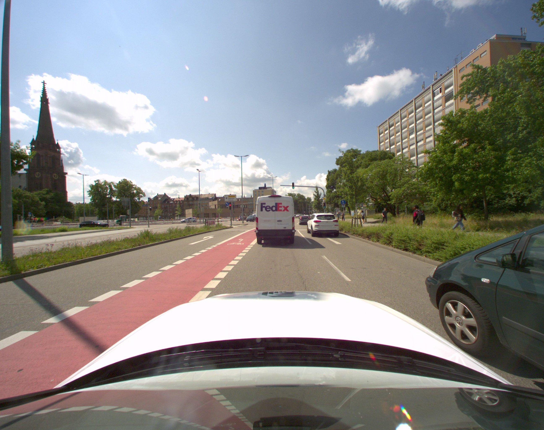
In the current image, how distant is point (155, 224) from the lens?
47.4 metres

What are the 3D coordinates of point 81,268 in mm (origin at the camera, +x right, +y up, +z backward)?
(-5684, -1589, -5953)

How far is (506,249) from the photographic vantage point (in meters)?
1.91

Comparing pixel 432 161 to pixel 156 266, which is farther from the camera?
pixel 432 161

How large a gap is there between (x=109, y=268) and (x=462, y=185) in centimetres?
1672

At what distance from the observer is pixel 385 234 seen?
9294 millimetres

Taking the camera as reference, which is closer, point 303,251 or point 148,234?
point 303,251

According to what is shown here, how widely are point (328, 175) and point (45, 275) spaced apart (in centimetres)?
6805

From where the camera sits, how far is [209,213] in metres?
73.5

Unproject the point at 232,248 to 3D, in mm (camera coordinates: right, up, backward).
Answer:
(-1994, -1586, -9445)

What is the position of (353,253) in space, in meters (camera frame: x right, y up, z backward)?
(3.03, -1.52, -7.91)

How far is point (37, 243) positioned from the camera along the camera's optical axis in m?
14.5

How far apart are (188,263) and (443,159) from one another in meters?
14.7

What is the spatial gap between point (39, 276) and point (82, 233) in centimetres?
1999

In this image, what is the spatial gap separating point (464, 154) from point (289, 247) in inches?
446

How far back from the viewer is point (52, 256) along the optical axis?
249 inches

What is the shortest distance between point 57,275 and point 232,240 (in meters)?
7.84

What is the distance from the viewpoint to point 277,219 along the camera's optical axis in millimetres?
9935

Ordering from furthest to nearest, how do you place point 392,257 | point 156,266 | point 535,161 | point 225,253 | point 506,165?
1. point 506,165
2. point 535,161
3. point 225,253
4. point 392,257
5. point 156,266

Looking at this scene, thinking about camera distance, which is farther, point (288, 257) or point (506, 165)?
point (506, 165)

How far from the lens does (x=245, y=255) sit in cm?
771

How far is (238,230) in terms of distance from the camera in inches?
843

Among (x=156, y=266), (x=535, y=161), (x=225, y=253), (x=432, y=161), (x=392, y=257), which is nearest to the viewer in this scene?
(x=156, y=266)
